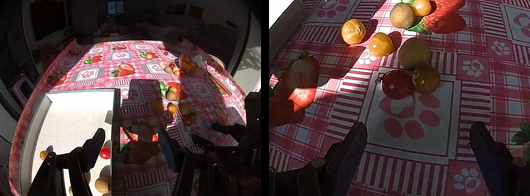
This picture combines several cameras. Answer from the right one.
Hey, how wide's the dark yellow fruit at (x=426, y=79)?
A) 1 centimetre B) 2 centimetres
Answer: B)
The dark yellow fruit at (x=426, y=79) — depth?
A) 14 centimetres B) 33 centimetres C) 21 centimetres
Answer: A)
